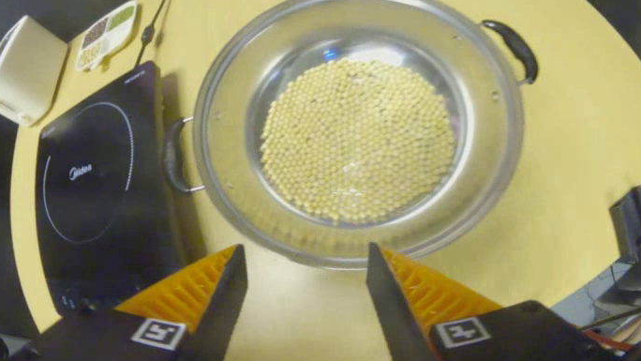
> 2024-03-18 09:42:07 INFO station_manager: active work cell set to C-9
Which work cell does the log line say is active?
The active work cell is C-9.
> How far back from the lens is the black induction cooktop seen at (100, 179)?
288 millimeters.
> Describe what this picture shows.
A wide metal pan holding many small round yellowish beans sits on a light yellow table beside a black cooktop, with two gripper fingers at the bottom of the view.
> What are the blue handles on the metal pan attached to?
The pan's handles are black, not blue, and they are attached to its sides.
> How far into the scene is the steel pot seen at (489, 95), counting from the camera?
226 millimeters.
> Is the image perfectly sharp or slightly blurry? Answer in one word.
Blurry
